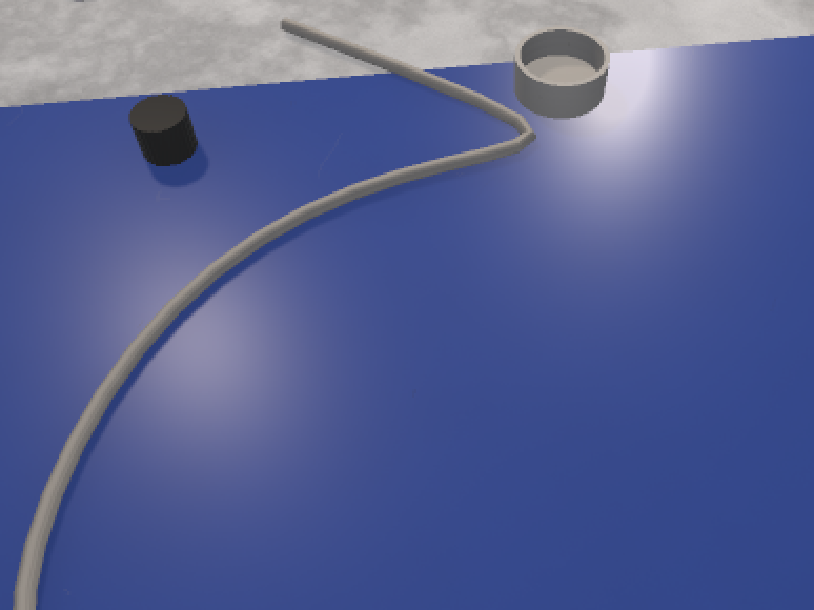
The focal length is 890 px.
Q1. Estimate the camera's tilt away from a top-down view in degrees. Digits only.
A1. 37

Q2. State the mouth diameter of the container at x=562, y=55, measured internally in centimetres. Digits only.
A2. 3

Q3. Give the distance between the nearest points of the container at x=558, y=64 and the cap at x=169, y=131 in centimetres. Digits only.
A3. 11

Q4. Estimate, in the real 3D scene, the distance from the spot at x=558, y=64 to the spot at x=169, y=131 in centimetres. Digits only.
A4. 14

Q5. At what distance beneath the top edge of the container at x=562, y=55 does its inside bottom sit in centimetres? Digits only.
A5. 1

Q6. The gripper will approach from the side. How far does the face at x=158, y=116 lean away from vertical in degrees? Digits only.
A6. 90

